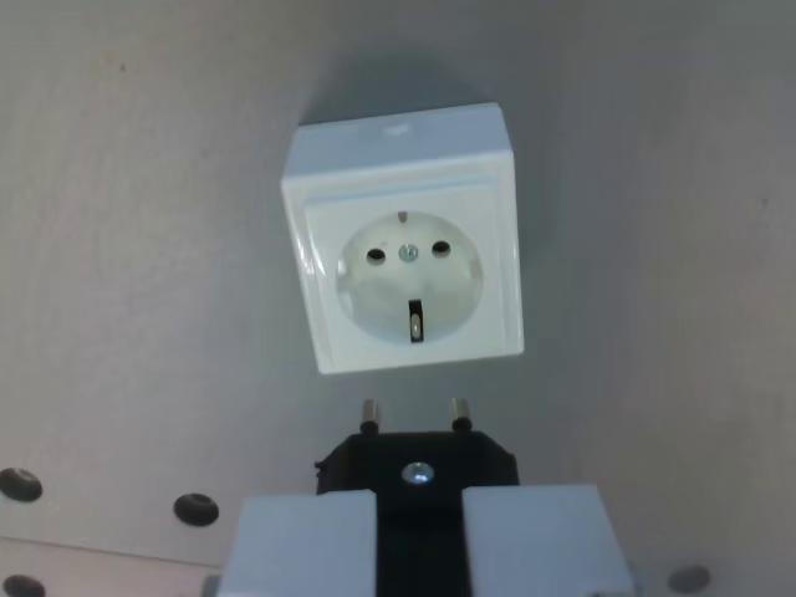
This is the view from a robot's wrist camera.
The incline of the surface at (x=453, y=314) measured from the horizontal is 67°.
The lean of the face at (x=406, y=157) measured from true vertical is 4°.
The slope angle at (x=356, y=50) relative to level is 0°.
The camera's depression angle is 62°.
